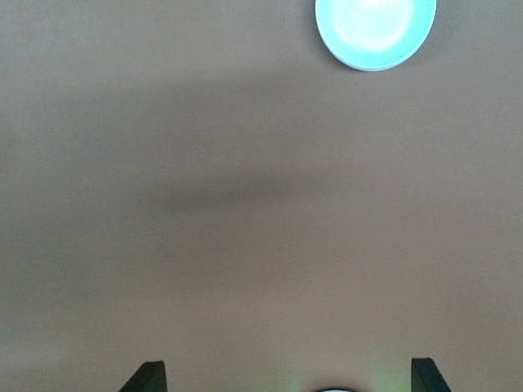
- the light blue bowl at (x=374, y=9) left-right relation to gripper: Right.
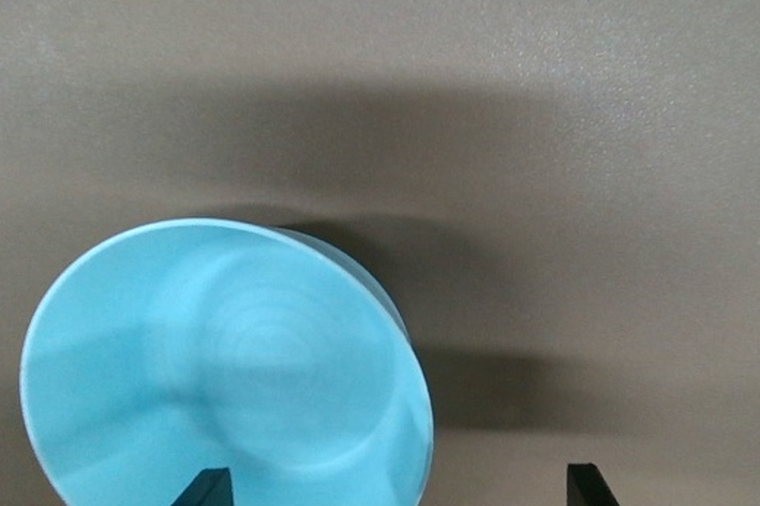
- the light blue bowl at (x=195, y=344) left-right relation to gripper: Left.
